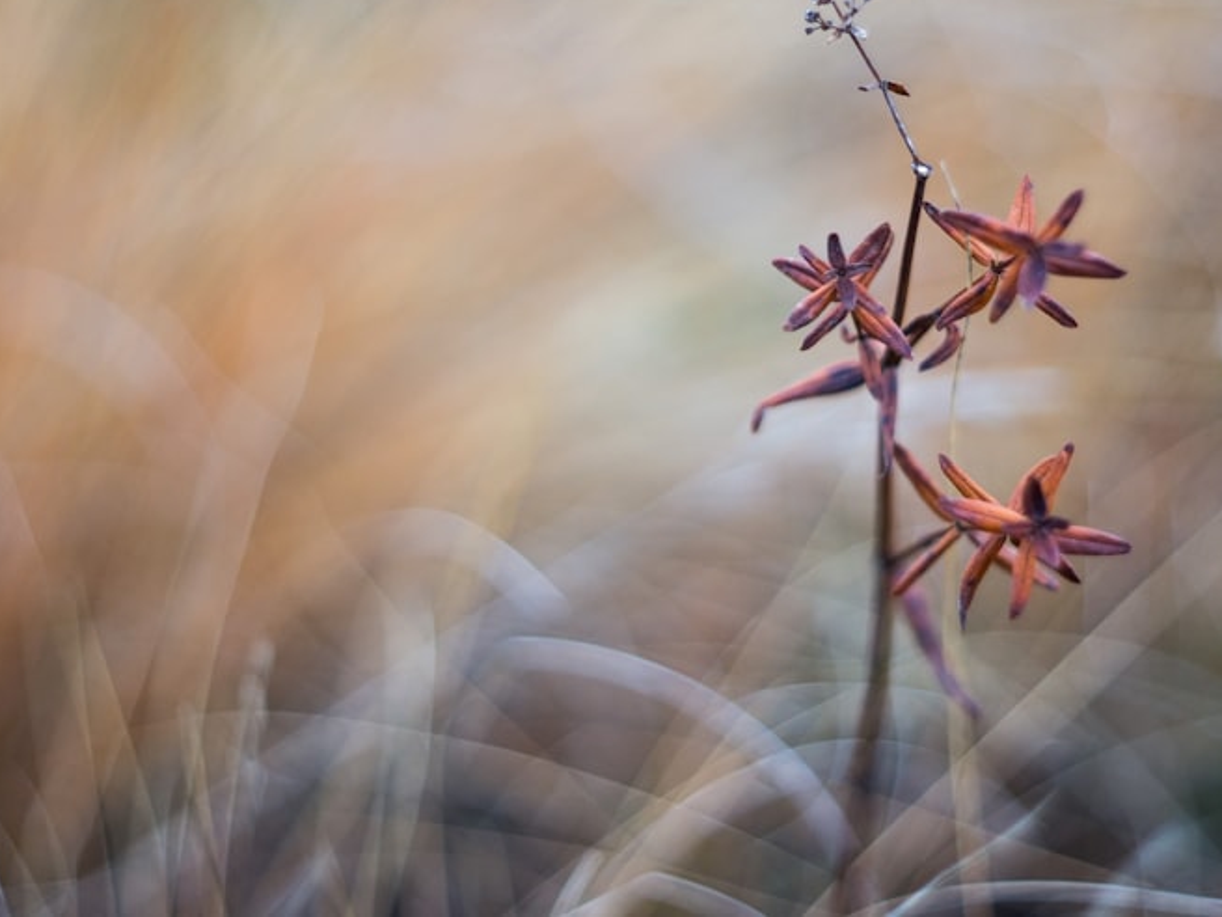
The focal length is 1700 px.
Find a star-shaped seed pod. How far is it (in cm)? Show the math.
Pixel: (1006, 530)
Opposite edges: (915, 491), (1127, 550)
Size in the image = √((1127 - 915)² + (550 - 491)²) = 220 px
Real size ≈ 3.0 cm
Distance from the camera = focal length × real size / size in the image = 1700 × 3.0 / 220 = 23.2 cm
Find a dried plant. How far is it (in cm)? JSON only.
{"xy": [880, 368], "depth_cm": 24.1}
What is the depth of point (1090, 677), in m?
0.35
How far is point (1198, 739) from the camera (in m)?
0.35
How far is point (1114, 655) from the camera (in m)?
0.35
